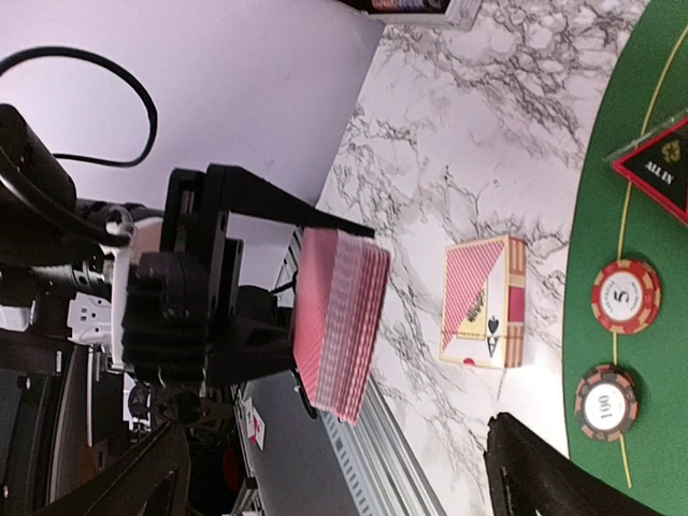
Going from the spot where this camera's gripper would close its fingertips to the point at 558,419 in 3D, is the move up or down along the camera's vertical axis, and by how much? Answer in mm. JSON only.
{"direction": "down", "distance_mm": 52}

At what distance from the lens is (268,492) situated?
62.5 cm

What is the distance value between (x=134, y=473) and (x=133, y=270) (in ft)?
0.168

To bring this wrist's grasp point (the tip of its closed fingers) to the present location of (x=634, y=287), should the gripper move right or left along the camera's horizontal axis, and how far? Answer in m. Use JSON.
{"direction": "right", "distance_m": 0.160}

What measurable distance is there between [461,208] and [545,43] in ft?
0.521

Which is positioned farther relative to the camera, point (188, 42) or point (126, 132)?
point (126, 132)

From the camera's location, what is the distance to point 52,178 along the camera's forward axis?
0.130 meters

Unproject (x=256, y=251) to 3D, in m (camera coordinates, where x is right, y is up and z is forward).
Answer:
(-0.143, 0.008, 0.664)

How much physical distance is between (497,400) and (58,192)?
0.297 m

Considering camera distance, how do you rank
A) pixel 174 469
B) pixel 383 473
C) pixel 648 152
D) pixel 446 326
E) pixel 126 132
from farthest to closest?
pixel 126 132 > pixel 383 473 > pixel 446 326 > pixel 648 152 > pixel 174 469

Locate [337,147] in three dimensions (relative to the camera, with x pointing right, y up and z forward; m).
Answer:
(0.003, 0.178, 0.598)

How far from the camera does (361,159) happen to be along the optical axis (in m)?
0.473

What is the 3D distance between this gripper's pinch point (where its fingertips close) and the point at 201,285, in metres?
0.057

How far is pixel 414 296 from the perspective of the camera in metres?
0.343

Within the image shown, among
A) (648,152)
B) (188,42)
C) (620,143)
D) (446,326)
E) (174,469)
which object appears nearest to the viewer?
(174,469)

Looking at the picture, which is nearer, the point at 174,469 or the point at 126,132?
the point at 174,469

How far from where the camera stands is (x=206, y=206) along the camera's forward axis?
0.159 meters

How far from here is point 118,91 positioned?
1.400 ft

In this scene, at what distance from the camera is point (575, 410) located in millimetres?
172

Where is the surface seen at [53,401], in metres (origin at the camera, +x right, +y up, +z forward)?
(-4.076, -2.108, 3.989)

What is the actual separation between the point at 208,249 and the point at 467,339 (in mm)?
188

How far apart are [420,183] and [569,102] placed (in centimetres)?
17.2

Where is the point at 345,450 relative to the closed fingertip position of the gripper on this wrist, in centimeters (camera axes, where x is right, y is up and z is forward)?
(1.1, -18.4, 31.2)

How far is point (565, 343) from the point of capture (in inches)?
7.75

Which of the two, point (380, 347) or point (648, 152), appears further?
point (380, 347)

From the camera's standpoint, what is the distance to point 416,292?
1.122ft
